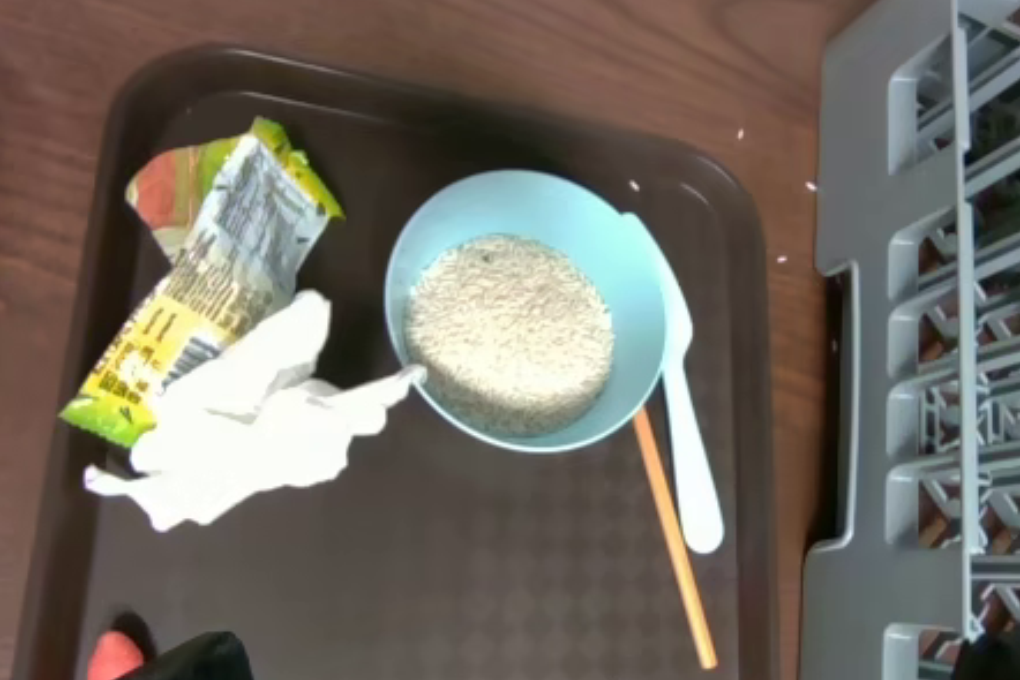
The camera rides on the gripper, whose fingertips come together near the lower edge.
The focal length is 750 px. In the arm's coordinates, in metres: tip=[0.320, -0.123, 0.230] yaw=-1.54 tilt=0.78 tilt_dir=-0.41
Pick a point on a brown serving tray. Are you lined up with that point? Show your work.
Brown serving tray: pixel (444, 588)
Where the gripper would land if lowered vertically: (383, 608)
Offset right in the image ≈ 0.023 m
Offset up in the image ≈ 0.008 m
Image right, in the arm's axes = (cos(yaw), sin(yaw)) = (cos(-1.54), sin(-1.54)) = (0.031, -1.000)
Image up, in the arm's axes = (-sin(yaw), cos(yaw)) = (1.000, 0.031)
Move = offset right × image right + offset up × image up = 0.023 × (0.031, -1.000) + 0.008 × (1.000, 0.031) = (0.009, -0.023) m
New position = tip + move = (0.320, -0.123) + (0.009, -0.023) = (0.329, -0.146) m
Distance to move = √(0.009² + (-0.023)²) = 0.025 m
Lined up (within 0.02 m)? 0.025 ≥ 0.02, so no
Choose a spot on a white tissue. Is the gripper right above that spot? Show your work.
White tissue: pixel (252, 432)
Where the gripper would land if lowered vertically: (383, 608)
Offset right in the image ≈ -0.055 m
Offset up in the image ≈ 0.063 m
Image right, in the arm's axes = (cos(yaw), sin(yaw)) = (cos(-1.54), sin(-1.54)) = (0.031, -1.000)
Image up, in the arm's axes = (-sin(yaw), cos(yaw)) = (1.000, 0.031)
Move = offset right × image right + offset up × image up = -0.055 × (0.031, -1.000) + 0.063 × (1.000, 0.031) = (0.061, 0.057) m
New position = tip + move = (0.320, -0.123) + (0.061, 0.057) = (0.381, -0.066) m
Distance to move = √(0.061² + 0.057²) = 0.083 m
Lined up (within 0.02 m)? 0.083 ≥ 0.02, so no
